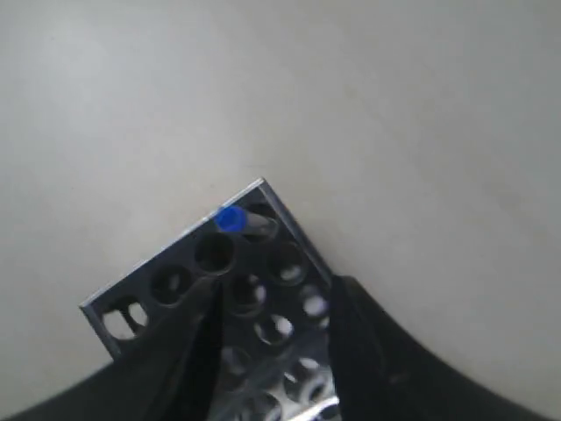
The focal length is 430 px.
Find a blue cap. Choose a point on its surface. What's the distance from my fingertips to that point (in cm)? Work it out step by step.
Where the fingertips would meet: pixel (277, 307), depth ≈ 12.0 cm
Blue cap: pixel (230, 219), depth ≈ 18.4 cm
Ahead = object depth − fingertip depth = 18.4 − 12.0 = 6.4 cm
Right of the fingertips ≈ -2.0 cm
Down from the fingertips ≈ -2.0 cm
Total distance = √(ahead² + right² + down²) = √(6.4² + (-2.0)² + (-2.0)²) = 7.0 cm
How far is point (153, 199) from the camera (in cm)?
30.7
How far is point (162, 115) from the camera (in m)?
0.318
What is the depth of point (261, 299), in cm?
21.5
